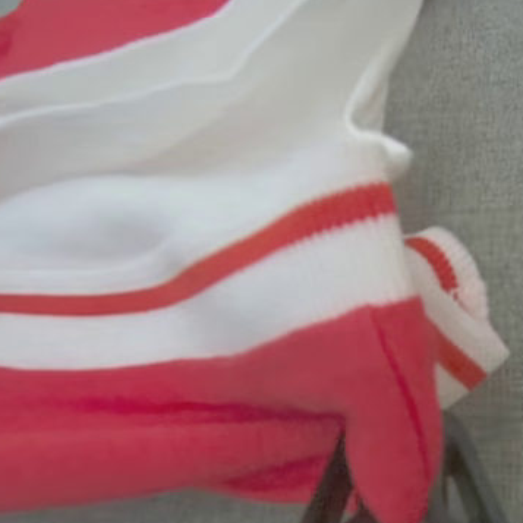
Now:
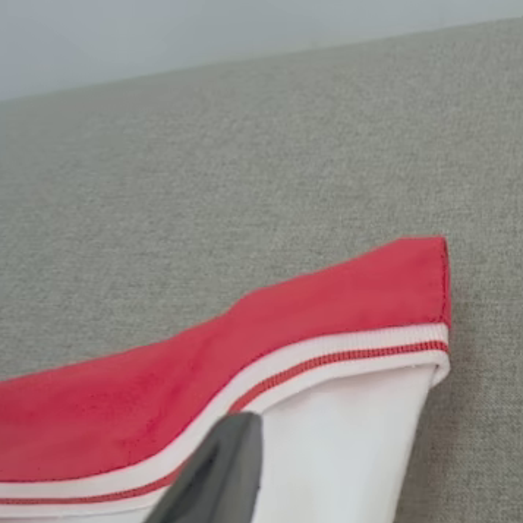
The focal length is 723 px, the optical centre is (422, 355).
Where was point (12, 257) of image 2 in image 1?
out of view
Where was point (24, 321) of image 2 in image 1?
out of view
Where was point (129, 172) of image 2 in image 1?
hidden
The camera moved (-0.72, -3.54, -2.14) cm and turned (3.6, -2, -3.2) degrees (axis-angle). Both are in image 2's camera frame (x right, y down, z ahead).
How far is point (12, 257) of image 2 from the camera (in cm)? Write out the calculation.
Match in image 1: out of view, so can't triangulate
Estimated depth: about 29.1 cm
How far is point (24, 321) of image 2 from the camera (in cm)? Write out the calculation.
Match in image 1: out of view, so can't triangulate
Estimated depth: about 26.2 cm
